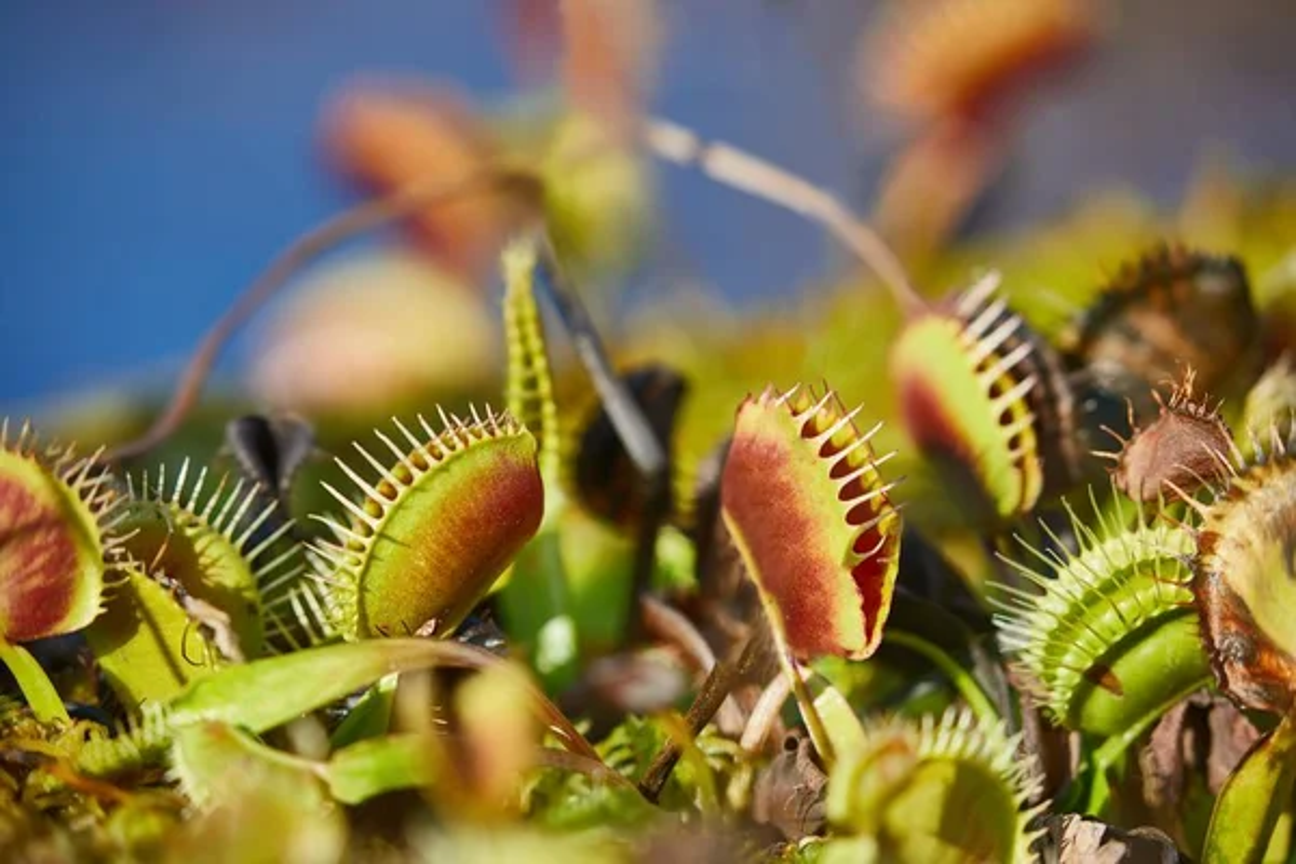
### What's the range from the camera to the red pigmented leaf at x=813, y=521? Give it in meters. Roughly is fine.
0.17 m

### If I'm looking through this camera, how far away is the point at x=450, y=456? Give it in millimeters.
176 mm

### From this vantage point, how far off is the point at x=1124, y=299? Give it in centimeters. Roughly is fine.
24 cm

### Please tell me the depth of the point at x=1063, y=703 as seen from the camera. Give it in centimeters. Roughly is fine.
18 cm

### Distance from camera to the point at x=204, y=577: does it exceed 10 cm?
Yes

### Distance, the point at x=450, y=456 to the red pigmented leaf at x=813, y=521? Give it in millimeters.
31 mm

